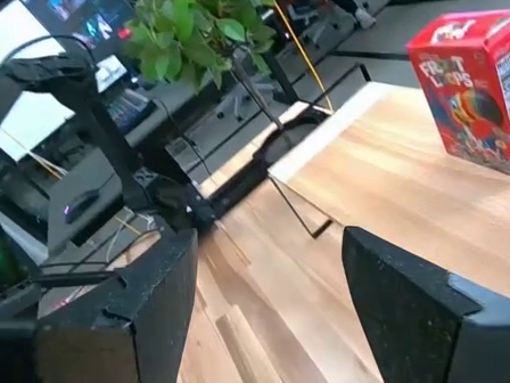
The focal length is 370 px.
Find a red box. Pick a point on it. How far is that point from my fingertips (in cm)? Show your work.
Where the fingertips would meet: pixel (275, 241), depth ~ 10.9 cm
Red box: pixel (476, 58), depth ~ 24.7 cm
Ahead = object depth - fingertip depth = 24.7 - 10.9 = 13.8 cm
Right of the fingertips ~ 14.9 cm
Down from the fingertips ~ -9.9 cm
Total distance = sqrt(ahead**2 + right**2 + down**2) = sqrt(13.8**2 + 14.9**2 + (-9.9)**2) = 22.6 cm
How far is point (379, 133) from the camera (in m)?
0.433
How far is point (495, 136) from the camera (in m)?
0.280
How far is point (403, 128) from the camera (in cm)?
41.6
